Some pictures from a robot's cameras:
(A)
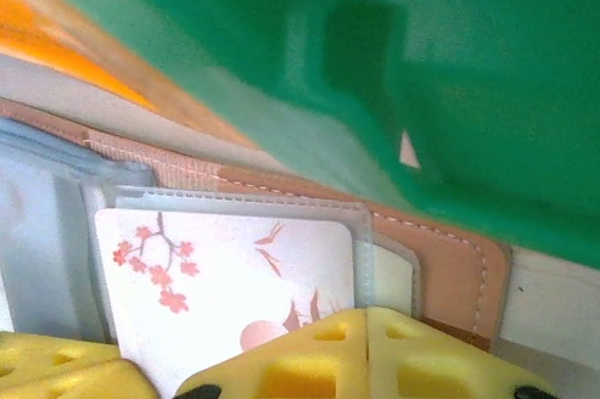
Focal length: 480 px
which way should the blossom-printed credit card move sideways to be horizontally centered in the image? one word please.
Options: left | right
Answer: right
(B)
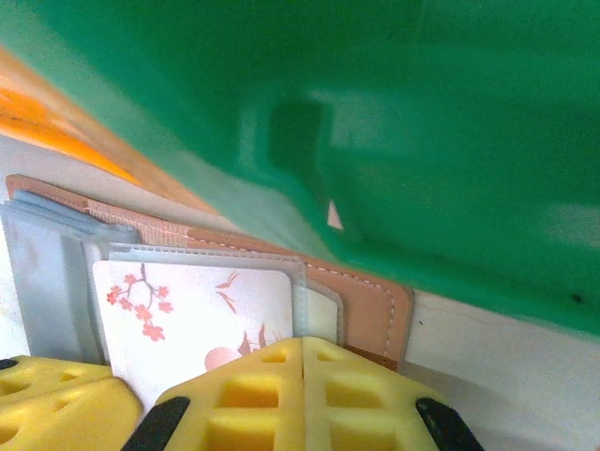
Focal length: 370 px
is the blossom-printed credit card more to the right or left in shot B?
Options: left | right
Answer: left
